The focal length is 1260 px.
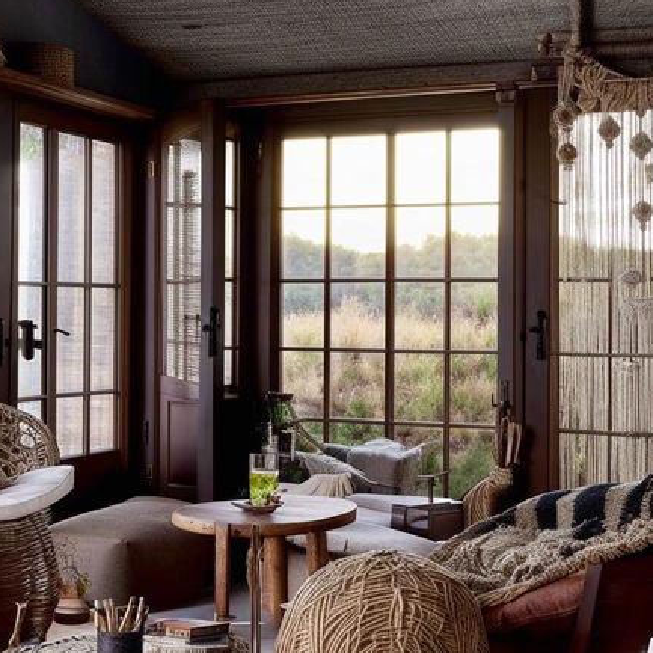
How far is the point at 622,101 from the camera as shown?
16.9 ft

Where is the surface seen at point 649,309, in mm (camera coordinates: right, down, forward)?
(1304, -68, 5140)

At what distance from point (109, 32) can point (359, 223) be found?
1.53m

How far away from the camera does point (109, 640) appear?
2.86m

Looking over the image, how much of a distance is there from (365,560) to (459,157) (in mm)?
3023

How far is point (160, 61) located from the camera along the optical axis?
5842 millimetres

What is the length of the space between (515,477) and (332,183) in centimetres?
168

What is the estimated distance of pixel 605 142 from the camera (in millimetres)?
5192

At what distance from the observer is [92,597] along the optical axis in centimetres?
462

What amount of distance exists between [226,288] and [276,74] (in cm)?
103

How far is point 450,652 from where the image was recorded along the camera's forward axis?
10.2 feet

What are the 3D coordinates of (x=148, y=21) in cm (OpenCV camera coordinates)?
(-78, -134, 548)

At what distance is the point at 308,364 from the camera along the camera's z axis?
20.1ft

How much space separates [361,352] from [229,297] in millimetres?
674

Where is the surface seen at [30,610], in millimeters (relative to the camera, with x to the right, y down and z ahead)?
(-921, 883, 3932)

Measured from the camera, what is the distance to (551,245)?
534cm

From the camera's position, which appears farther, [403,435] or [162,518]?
[403,435]

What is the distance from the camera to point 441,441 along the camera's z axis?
609 cm

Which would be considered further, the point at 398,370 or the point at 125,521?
the point at 398,370

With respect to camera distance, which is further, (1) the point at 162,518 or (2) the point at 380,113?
(2) the point at 380,113

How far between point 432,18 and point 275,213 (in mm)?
1389
